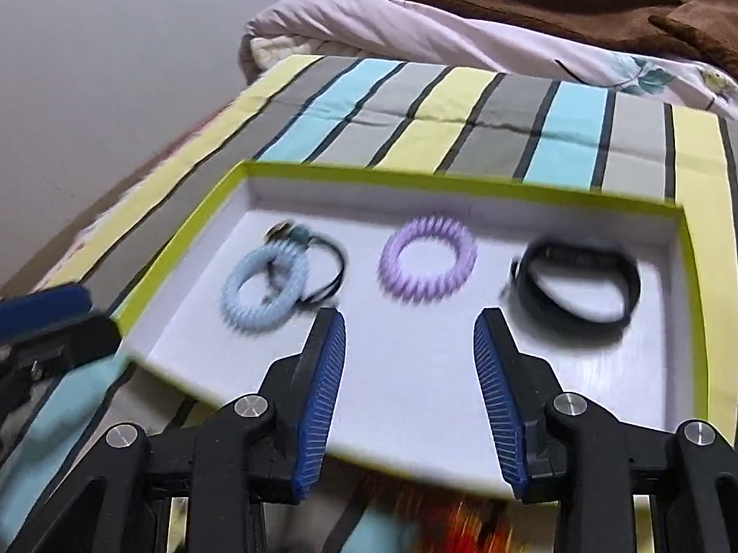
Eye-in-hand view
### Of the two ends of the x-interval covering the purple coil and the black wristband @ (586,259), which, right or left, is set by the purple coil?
left

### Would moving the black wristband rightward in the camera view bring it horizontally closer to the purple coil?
no

